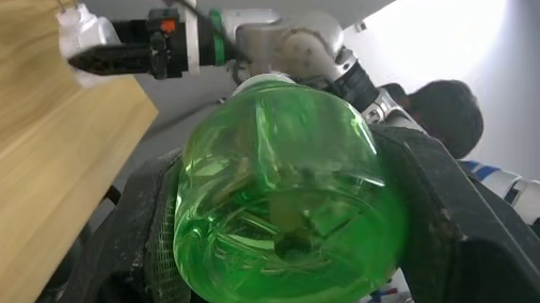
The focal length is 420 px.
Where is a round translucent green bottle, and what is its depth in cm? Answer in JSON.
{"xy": [292, 220], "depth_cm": 7.6}
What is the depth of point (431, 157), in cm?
7.4
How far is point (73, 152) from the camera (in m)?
0.417
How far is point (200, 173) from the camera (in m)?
0.079
